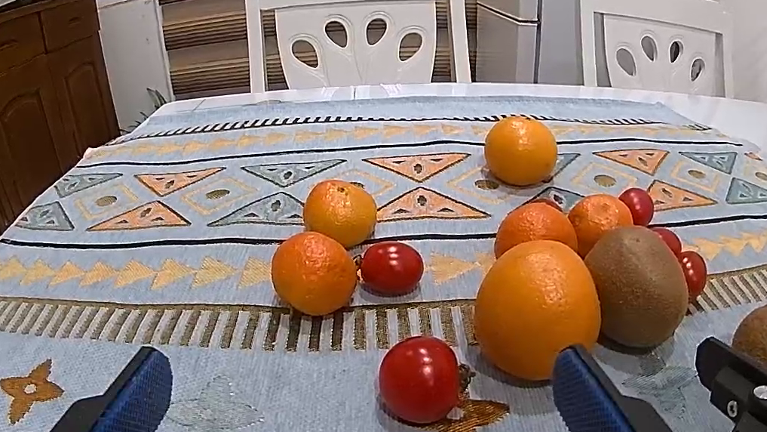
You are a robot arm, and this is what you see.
Suppose you tipped the photo onto its side so its top edge faced right. Which of the large orange @ (536, 300) or the cherry tomato @ (418, 371) would sit nearer the right edge?
the large orange
Told to pick the object farther left in the photo, which should the robot choose: the large orange @ (536, 300) or the cherry tomato @ (418, 371)?
the cherry tomato
Should a gripper that must stay clear of the large orange @ (536, 300) avoid moving right from the cherry tomato @ (418, 371), as seen by the camera?
yes
To drag a selection box from the center of the cherry tomato @ (418, 371) to the center of the large orange @ (536, 300) in top-origin pixel coordinates, would the y displacement be positive or negative?
negative
